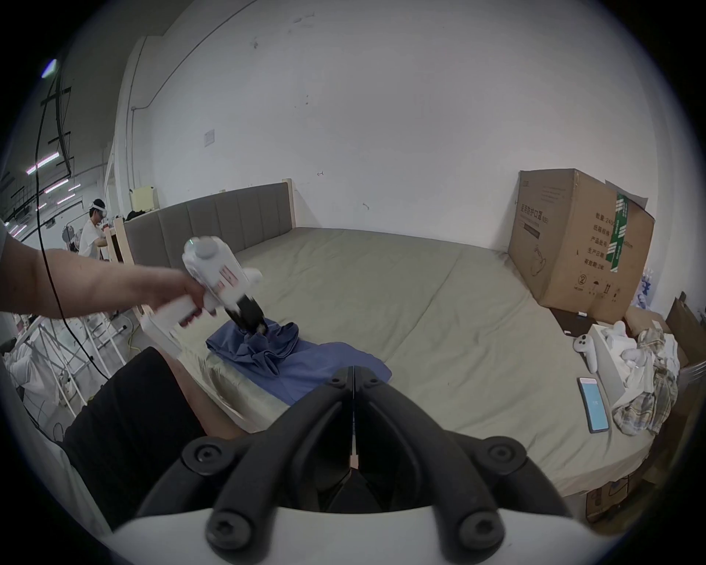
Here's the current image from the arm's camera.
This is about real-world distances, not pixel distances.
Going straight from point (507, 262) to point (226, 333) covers 1204 millimetres.
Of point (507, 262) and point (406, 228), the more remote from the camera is point (406, 228).
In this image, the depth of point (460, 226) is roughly 1104 millimetres.
